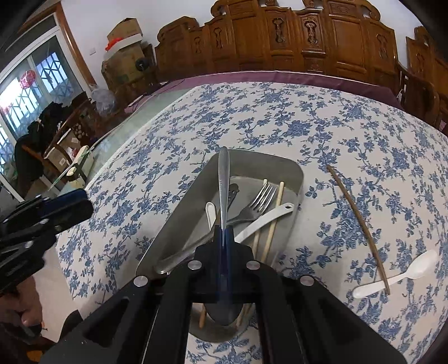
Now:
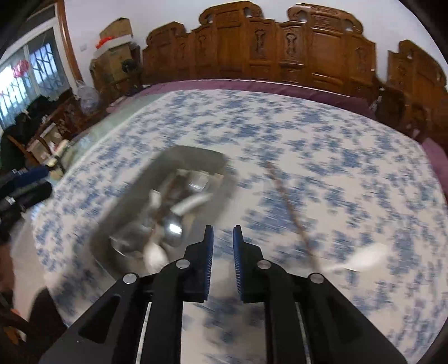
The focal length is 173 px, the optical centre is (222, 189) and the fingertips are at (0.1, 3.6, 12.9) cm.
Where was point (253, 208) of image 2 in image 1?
[326, 221]
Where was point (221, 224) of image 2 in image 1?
[295, 242]
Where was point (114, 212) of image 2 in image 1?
[163, 232]
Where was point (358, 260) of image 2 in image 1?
[415, 267]
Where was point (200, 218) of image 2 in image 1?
[277, 237]
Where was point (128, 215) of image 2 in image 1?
[180, 235]
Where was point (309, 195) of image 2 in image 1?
[372, 202]
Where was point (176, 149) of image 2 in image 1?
[230, 153]
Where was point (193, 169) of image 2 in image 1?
[250, 176]
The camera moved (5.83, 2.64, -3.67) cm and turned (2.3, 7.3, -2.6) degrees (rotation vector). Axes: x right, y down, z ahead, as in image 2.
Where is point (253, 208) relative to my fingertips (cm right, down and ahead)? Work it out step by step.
Match in image 1: (326, 221)
Lens distortion: too large to triangulate
Estimated depth ≈ 23.7 cm
Right of the camera = (x - centre x) · depth / focal length = (253 - 222) · 23.7 / 173 = 4.2 cm
Down from the camera = (y - centre y) · depth / focal length = (208 - 189) · 23.7 / 173 = 2.6 cm
Offset = (right, down, depth) - fingertips = (4.2, 2.6, 23.7) - (0.1, 3.6, 12.9) = (4.1, -1.0, 10.8) cm
Between the fingers? no
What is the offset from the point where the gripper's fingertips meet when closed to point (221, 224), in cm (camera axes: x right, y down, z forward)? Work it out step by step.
Match in image 1: (295, 242)
Lens distortion: too large to triangulate
Estimated depth ≈ 22.7 cm
Right of the camera = (x - centre x) · depth / focal length = (221 - 222) · 22.7 / 173 = -0.1 cm
Down from the camera = (y - centre y) · depth / focal length = (224 - 189) · 22.7 / 173 = 4.6 cm
Offset = (right, down, depth) - fingertips = (-0.1, 4.6, 22.7) - (0.1, 3.6, 12.9) = (-0.2, 1.0, 9.8) cm
Between the fingers? no
